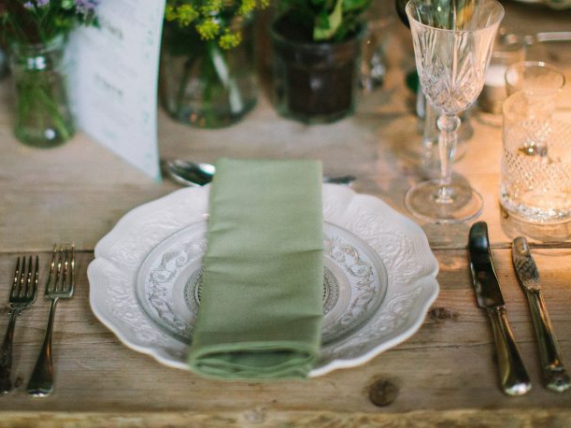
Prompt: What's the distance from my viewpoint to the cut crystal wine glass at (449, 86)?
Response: around 119.9 centimeters

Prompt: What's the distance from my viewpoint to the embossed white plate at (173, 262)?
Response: around 117.6 centimeters

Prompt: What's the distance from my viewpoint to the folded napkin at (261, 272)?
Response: around 114.1 centimeters

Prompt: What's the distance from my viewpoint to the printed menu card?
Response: around 132.3 centimeters

